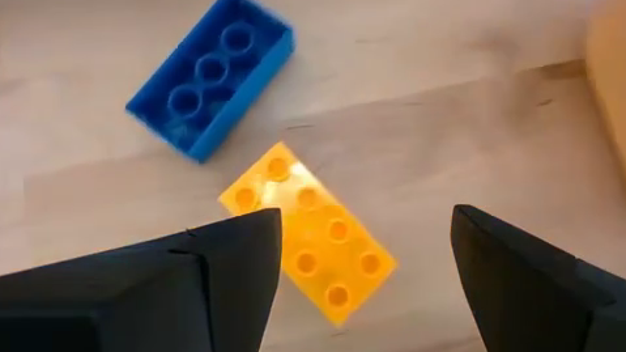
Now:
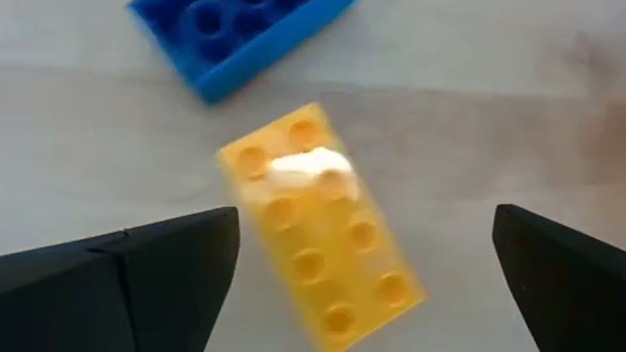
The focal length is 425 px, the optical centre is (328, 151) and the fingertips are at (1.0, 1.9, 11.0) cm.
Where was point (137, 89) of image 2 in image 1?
[145, 166]
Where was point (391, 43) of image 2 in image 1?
[329, 75]
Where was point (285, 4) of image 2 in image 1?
[242, 72]
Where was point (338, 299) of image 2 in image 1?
[332, 281]
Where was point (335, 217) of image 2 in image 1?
[315, 223]
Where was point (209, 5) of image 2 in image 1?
[184, 90]
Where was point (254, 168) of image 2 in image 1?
[249, 203]
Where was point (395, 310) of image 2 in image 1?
[377, 279]
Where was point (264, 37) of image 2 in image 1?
[231, 101]
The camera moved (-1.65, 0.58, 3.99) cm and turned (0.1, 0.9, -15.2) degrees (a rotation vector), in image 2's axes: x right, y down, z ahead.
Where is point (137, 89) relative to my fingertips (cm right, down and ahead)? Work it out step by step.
Same point in image 1: (145, 166)
Lens distortion: small
With the camera's turn undone = (145, 166) rotated by (-0.1, -0.9, 15.2) degrees = (140, 117)
Parallax in y = 117 - 89 = 28 px
Pixels from centre = 117 - 151 = -34 px
Depth = (focal length * move down - pixels from centre * move ahead) / parallax = (425 * 0.58 - (-34) * 3.99) / 28 = (246.5 - (-135.66)) / 28 = 382.16 / 28 = 13.6 cm
Right of the camera = (x - centre x) * depth / focal length = (137 - 328) * 13.6 / 425 = -6.1 cm
Down from the camera = (y - centre y) * depth / focal length = (89 - 151) * 13.6 / 425 = -2.0 cm
Offset = (right, down, depth) - fingertips = (-6.1, -2.0, 13.6) - (1.0, 1.9, 11.0) = (-7.1, -3.9, 2.6) cm
Would the fingertips close on that exact spot? no
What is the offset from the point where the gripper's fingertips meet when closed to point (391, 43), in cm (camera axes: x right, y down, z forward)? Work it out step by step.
Same point in image 1: (329, 75)
Lens distortion: small
With the camera's turn undone = (329, 75) rotated by (-0.1, -0.9, 15.2) degrees = (342, 78)
Parallax in x = 342 - 391 = -49 px
Pixels from centre = 342 - 328 = 14 px
Depth = (focal length * move right - pixels from centre * move ahead) / parallax = (425 * (-1.65) - 14 * 3.99) / (-49) = (-701.25 - 55.86) / (-49) = -757.11 / (-49) = 15.5 cm
Right of the camera = (x - centre x) * depth / focal length = (391 - 328) * 15.5 / 425 = 2.3 cm
Down from the camera = (y - centre y) * depth / focal length = (43 - 151) * 15.5 / 425 = -3.9 cm
Offset = (right, down, depth) - fingertips = (2.3, -3.9, 15.5) - (1.0, 1.9, 11.0) = (1.3, -5.8, 4.5) cm
Would the fingertips close on that exact spot? no
